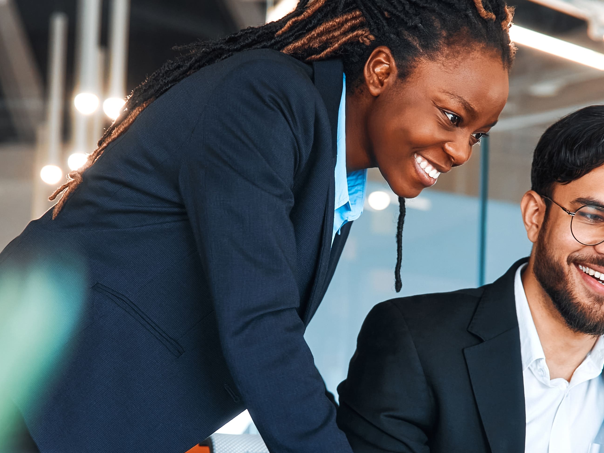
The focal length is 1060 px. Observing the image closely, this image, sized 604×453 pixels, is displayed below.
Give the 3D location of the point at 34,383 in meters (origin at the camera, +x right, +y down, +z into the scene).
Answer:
(-0.32, 0.19, 1.28)

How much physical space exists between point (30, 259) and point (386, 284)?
2423 mm

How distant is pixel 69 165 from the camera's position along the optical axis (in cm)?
506

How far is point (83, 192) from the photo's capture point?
137cm

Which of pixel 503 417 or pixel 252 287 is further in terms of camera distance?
pixel 503 417

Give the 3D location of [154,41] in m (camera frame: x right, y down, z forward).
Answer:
(-0.69, -0.86, 5.08)

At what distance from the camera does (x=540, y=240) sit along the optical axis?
1.97m

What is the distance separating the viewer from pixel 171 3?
5034 millimetres

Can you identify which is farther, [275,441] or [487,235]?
[487,235]

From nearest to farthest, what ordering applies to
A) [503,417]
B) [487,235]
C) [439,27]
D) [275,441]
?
[275,441] → [439,27] → [503,417] → [487,235]

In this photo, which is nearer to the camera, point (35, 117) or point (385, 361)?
point (385, 361)

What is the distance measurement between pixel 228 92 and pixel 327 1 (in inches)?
12.1

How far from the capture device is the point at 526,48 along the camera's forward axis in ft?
12.7

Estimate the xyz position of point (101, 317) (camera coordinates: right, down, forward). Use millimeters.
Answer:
(-237, 108, 1279)

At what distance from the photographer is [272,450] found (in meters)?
1.17

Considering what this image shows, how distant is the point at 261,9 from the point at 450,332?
2.69 m

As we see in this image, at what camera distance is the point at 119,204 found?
4.38 feet

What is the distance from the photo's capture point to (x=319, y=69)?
1.42 meters

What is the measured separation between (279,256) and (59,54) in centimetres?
415

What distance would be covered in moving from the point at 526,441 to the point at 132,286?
79cm

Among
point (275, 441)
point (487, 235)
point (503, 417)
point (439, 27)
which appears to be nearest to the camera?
point (275, 441)

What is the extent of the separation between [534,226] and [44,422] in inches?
43.2

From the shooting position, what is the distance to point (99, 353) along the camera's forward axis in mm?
1273
